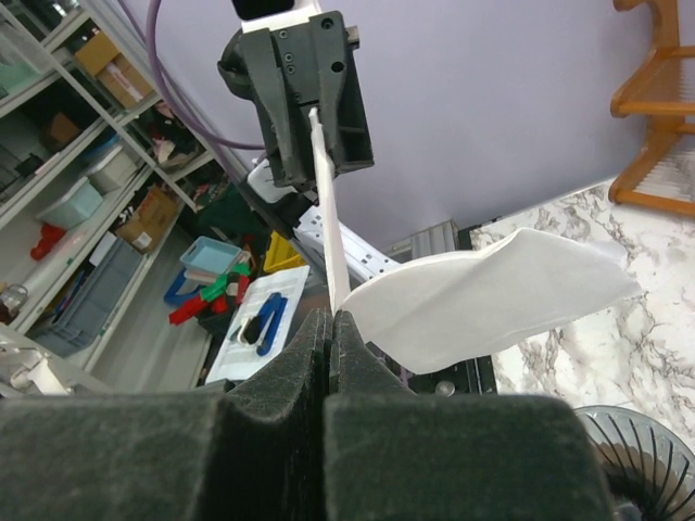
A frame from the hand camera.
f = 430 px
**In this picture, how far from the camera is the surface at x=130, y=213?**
2311 mm

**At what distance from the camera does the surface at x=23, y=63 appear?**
2047 mm

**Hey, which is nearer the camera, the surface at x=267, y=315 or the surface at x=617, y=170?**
The surface at x=617, y=170

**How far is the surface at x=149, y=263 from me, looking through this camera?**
2293 mm

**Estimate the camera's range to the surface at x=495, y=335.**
195 mm

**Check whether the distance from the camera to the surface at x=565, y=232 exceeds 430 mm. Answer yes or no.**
Yes

